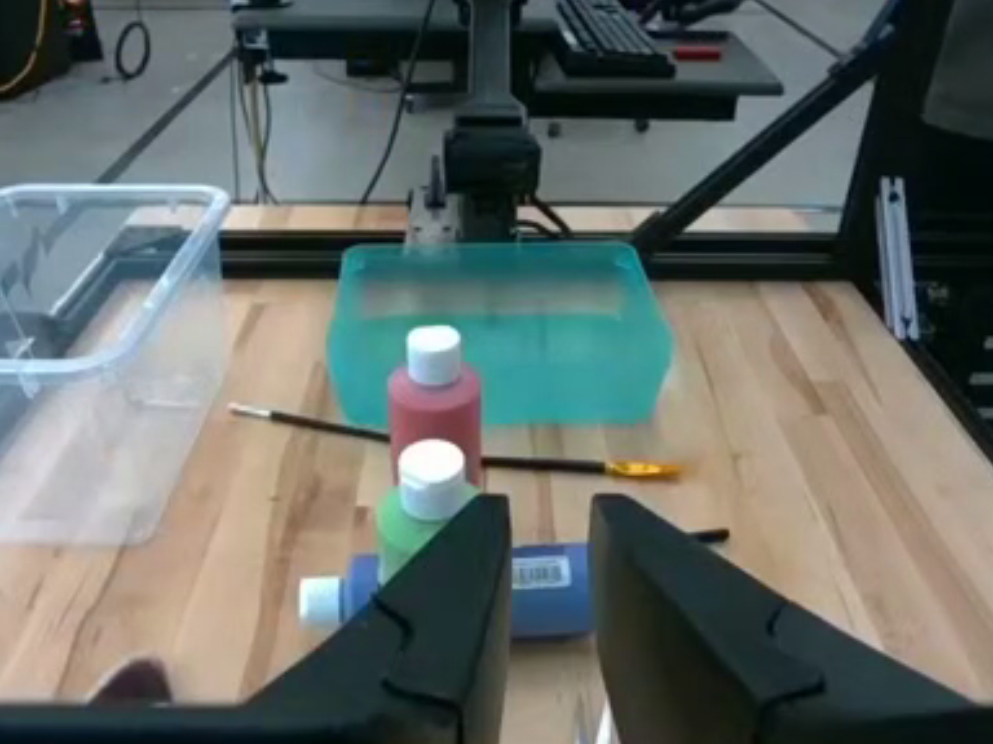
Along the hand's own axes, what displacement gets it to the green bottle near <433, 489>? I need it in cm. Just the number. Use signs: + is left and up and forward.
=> (+2.8, -9.9, +20.2)
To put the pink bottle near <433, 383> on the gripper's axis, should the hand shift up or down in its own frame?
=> down
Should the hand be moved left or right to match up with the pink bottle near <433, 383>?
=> left
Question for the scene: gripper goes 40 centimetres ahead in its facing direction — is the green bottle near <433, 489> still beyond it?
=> No.
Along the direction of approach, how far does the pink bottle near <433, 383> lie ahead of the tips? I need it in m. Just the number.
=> 0.301
